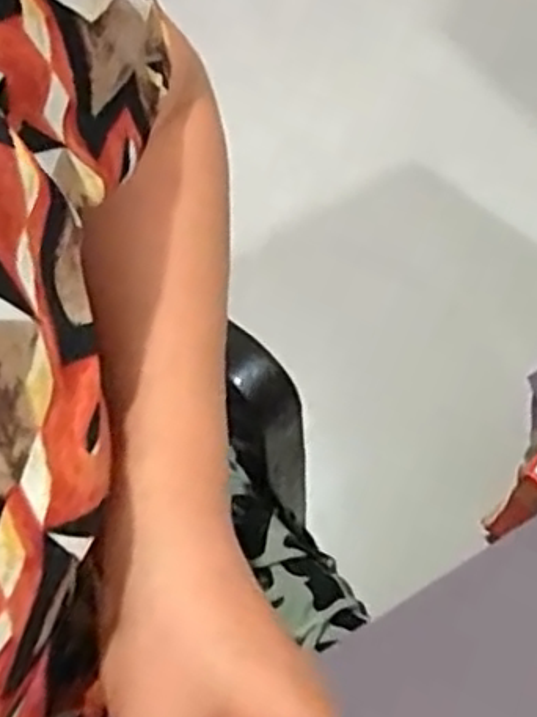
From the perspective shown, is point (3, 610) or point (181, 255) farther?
point (181, 255)

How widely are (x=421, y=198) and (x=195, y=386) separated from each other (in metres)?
0.804

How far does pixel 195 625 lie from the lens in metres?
0.282

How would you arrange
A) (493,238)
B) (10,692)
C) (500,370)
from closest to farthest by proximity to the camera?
1. (10,692)
2. (500,370)
3. (493,238)

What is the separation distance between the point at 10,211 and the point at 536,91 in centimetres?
162.8

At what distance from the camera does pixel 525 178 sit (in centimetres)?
110.1

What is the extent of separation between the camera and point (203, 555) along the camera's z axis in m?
0.297

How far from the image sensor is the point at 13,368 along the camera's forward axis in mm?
227

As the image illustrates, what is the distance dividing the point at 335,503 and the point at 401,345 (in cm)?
19.3

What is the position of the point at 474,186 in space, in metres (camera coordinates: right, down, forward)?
(0.257, -0.216, 1.106)

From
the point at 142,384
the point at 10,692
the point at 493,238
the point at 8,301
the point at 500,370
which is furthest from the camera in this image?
the point at 493,238

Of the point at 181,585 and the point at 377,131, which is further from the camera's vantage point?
the point at 377,131

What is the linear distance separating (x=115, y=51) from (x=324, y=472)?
0.612 meters

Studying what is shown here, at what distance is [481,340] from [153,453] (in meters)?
0.672

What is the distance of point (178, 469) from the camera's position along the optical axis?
311 millimetres

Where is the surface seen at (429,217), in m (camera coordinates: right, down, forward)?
(0.191, -0.169, 1.055)

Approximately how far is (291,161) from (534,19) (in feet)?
2.566

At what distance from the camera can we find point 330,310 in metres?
0.958

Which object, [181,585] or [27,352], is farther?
[181,585]

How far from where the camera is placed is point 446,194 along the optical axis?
1.094 m

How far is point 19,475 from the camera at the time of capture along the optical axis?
0.238 metres

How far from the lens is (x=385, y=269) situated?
0.992m

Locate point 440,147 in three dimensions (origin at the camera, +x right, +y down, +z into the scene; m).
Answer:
(0.219, -0.271, 1.120)
